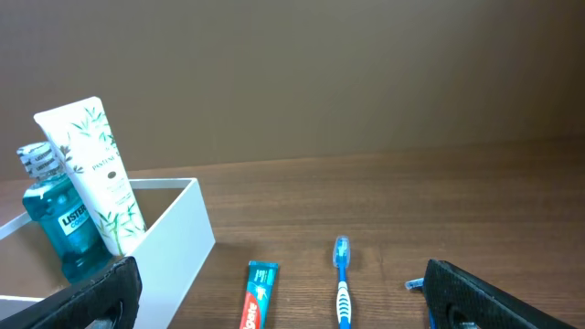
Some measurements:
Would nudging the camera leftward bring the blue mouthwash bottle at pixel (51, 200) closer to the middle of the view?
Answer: yes
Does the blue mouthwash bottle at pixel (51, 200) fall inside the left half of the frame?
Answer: yes
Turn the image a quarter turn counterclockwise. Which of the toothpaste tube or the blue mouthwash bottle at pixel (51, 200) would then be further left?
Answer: the blue mouthwash bottle
